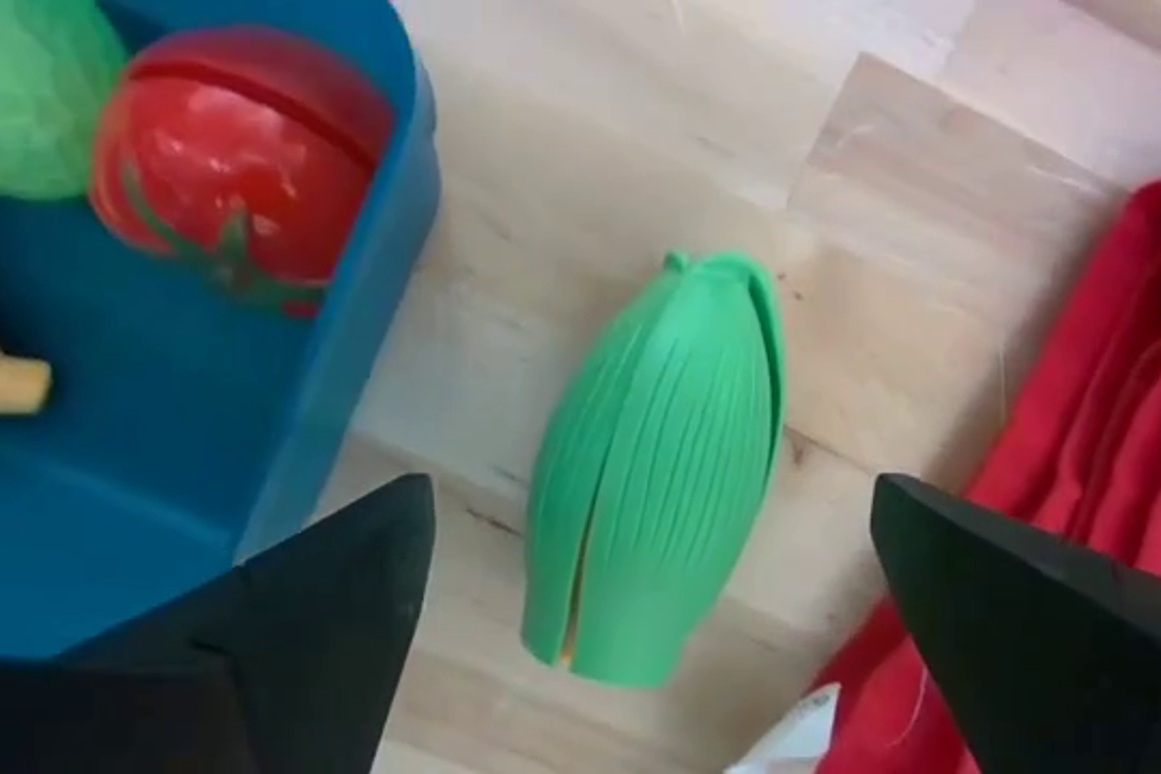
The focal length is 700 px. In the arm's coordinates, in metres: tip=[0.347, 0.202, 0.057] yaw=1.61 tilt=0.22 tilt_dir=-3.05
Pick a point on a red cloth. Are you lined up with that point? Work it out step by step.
Red cloth: pixel (1127, 409)
Spot straight below the gripper: (659, 447)
Offset right in the image ~ 0.120 m
Offset up in the image ~ 0.004 m
Image right, in the arm's axes = (cos(yaw), sin(yaw)) = (cos(1.61), sin(1.61)) = (-0.039, 0.999)
Image up, in the arm's axes = (-sin(yaw), cos(yaw)) = (-0.999, -0.039)
Move = offset right * image right + offset up * image up = 0.120 * (-0.039, 0.999) + 0.004 * (-0.999, -0.039) = (-0.009, 0.120) m
Goal = tip + move = (0.347, 0.202) + (-0.009, 0.120) = (0.338, 0.322) m
Length of the move = sqrt((-0.009)**2 + 0.120**2) = 0.120 m
Lined up (within 0.02 m)? 0.120 >= 0.02, so no
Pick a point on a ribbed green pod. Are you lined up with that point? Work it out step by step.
Ribbed green pod: pixel (654, 495)
Spot straight below the gripper: (659, 447)
Offset right in the image ~ 0.000 m
Offset up in the image ~ -0.010 m
Image right, in the arm's axes = (cos(yaw), sin(yaw)) = (cos(1.61), sin(1.61)) = (-0.039, 0.999)
Image up, in the arm's axes = (-sin(yaw), cos(yaw)) = (-0.999, -0.039)
Move = offset right * image right + offset up * image up = 0.000 * (-0.039, 0.999) + (-0.010) * (-0.999, -0.039) = (0.010, 0.000) m
Goal = tip + move = (0.347, 0.202) + (0.010, 0.000) = (0.357, 0.202) m
Length of the move = sqrt(0.010**2 + 0.000**2) = 0.010 m
Lined up (within 0.02 m)? 0.010 < 0.02, so yes
